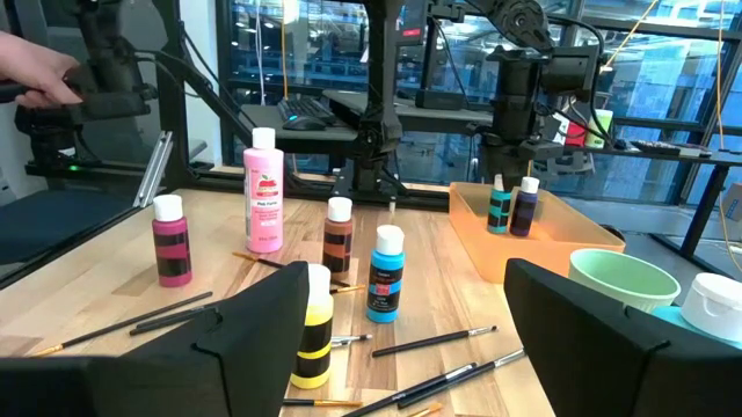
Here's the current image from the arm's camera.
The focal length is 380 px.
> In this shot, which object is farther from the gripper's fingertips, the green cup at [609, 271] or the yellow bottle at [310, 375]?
green cup
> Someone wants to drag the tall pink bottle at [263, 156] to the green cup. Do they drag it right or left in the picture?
right
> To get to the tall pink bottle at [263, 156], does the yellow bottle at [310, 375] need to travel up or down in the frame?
up
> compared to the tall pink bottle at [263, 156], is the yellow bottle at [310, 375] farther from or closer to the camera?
closer
